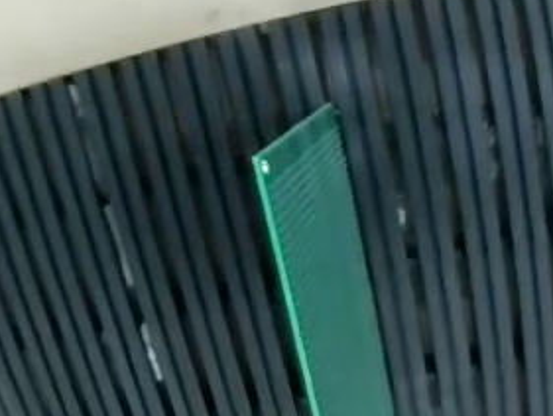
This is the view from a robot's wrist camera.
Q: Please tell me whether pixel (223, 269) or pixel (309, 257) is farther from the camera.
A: pixel (223, 269)
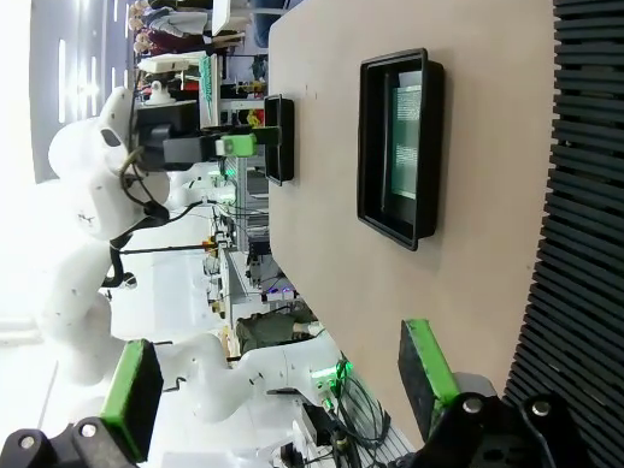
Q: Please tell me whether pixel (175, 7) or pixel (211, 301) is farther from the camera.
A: pixel (175, 7)
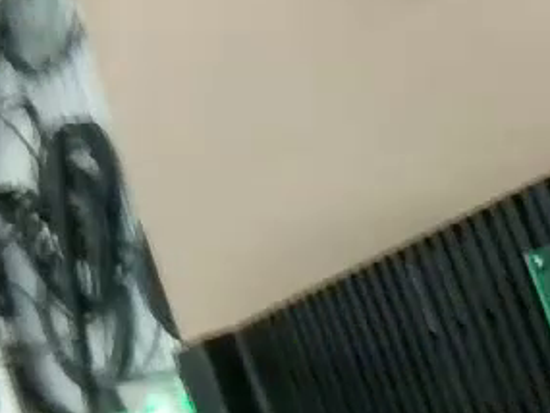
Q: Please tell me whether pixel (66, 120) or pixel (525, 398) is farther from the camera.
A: pixel (66, 120)
